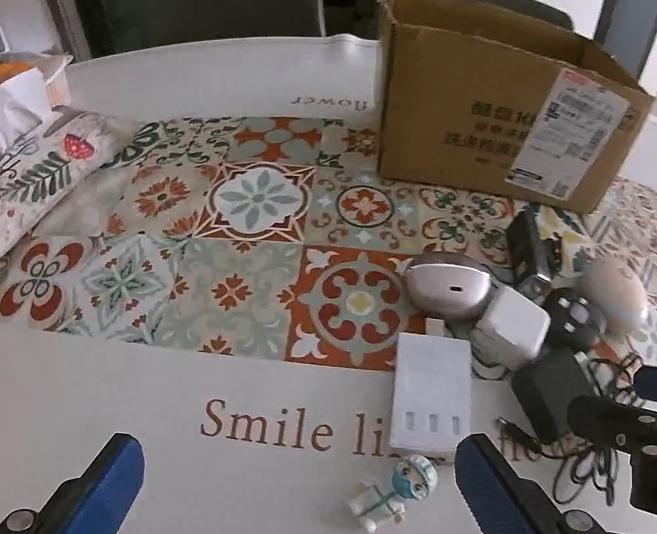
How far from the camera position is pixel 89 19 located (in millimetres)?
1315

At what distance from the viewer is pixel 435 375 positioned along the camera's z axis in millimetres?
232

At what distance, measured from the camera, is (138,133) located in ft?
1.397

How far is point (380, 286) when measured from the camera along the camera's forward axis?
0.953 feet

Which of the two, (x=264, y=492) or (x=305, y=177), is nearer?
(x=264, y=492)

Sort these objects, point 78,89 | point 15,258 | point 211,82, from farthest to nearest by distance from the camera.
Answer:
point 78,89 > point 211,82 > point 15,258

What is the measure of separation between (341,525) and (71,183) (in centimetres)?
39.3

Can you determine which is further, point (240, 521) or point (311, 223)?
point (311, 223)

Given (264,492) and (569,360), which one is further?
(569,360)

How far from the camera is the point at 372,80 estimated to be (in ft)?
1.661

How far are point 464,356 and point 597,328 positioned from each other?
0.115 m

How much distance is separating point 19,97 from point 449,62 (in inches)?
15.46

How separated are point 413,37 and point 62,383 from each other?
35.3cm

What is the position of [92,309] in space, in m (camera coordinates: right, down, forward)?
(-0.184, 0.028, 0.274)

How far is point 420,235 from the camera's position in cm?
32.6

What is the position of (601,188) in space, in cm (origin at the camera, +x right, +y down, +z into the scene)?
(27.1, -8.8, 32.8)

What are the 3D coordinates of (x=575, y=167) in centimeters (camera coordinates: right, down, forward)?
(22.8, -10.0, 31.6)

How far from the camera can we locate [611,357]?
260mm

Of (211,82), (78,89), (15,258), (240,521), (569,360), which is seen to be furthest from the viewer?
(78,89)

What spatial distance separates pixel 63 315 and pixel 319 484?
0.772 ft

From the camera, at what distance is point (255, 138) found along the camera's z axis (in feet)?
1.343

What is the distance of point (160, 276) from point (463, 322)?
23.0cm

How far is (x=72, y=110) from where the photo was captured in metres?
0.360
